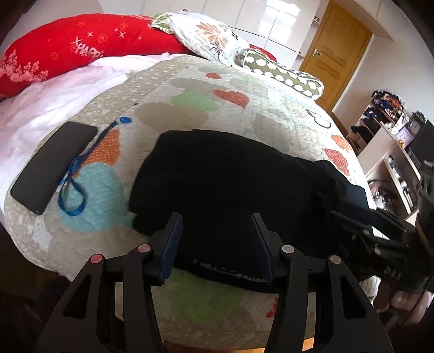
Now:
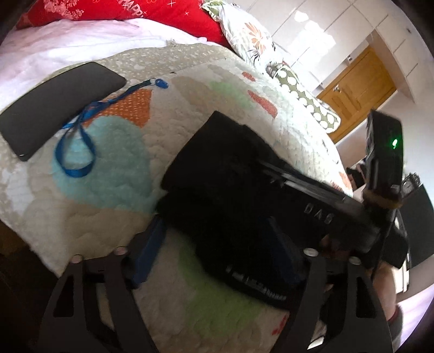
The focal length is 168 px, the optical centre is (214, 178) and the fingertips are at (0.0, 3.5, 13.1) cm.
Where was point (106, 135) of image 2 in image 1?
[89, 179]
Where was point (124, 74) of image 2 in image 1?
[94, 123]
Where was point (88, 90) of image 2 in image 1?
[70, 148]
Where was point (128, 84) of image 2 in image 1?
[99, 130]
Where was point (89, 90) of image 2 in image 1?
[70, 148]
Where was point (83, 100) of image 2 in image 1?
[68, 158]
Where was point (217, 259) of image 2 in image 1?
[184, 254]
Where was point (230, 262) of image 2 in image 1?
[195, 254]
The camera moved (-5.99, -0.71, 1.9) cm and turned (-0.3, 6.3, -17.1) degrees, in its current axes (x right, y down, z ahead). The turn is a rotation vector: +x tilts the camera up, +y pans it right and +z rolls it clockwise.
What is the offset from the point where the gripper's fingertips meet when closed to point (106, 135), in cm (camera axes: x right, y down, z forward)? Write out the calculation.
Match in image 1: (89, 179)
Lens distortion: too large to triangulate
Estimated depth ≈ 11.5 cm
Right of the camera ≈ -9.0 cm
Down from the camera ≈ -3.6 cm
From the fingertips = (right, down, depth) - fingertips = (-9.0, -3.6, 11.5) - (0.0, 3.5, 13.1) = (-9.0, -7.1, -1.6) cm
Between the fingers? no
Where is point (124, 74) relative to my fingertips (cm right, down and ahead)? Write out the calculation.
Match in image 1: (94, 123)
Lens distortion: too large to triangulate
Estimated depth ≈ 17.2 cm
Right of the camera ≈ -12.4 cm
Down from the camera ≈ -14.1 cm
From the fingertips = (right, down, depth) - fingertips = (-12.4, -14.1, 17.2) - (0.0, 3.5, 13.1) = (-12.4, -17.6, 4.1) cm
Between the fingers? no
